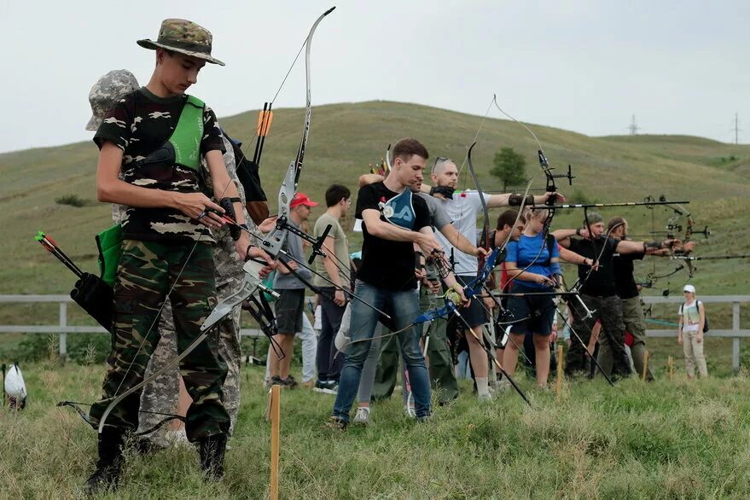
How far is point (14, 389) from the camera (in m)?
7.92
